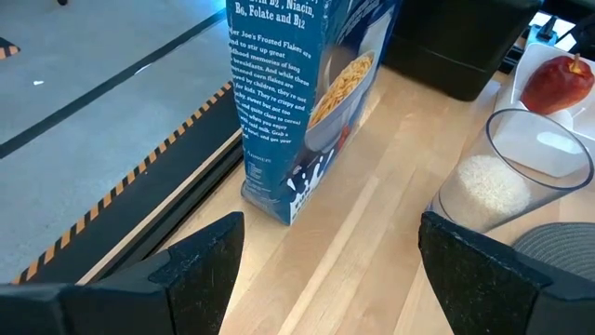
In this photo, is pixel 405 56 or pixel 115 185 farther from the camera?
pixel 115 185

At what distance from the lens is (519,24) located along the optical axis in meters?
0.398

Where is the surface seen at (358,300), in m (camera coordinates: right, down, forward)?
(0.060, 0.133, 0.308)

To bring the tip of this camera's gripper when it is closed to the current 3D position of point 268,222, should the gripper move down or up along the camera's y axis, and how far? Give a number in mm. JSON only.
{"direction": "down", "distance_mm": 41}

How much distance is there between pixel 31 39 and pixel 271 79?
2.200 metres

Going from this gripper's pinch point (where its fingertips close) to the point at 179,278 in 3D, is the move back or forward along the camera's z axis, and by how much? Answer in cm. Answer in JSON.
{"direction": "back", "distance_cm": 4.7}

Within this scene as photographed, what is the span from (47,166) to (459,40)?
152.1 centimetres

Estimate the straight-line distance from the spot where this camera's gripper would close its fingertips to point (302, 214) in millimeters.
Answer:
250

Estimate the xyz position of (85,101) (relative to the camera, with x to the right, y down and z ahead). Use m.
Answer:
(-1.051, -0.335, 1.454)

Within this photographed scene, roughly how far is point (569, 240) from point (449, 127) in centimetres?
21.1

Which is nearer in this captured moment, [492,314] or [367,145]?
[492,314]

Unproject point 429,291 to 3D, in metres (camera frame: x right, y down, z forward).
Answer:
(0.139, 0.130, 0.322)

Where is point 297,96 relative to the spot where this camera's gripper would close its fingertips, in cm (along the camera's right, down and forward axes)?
(-1.2, -6.6, 8.0)

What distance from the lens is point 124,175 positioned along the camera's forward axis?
1.257m

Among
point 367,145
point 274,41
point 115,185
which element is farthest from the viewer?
point 115,185

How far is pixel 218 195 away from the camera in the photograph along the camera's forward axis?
35.5 centimetres

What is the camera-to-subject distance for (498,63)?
0.450 m

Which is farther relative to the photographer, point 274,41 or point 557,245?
point 557,245

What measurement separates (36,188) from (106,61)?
2.644 feet

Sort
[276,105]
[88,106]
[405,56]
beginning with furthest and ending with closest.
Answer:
[88,106]
[405,56]
[276,105]

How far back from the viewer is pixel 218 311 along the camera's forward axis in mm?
84

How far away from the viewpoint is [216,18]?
199.1 cm

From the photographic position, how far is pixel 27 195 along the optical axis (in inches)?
45.42

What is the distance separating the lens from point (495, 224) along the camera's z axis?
0.980 ft

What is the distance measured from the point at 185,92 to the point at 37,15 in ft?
3.690

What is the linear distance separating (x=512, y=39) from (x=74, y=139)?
1589mm

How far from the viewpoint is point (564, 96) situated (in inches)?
17.96
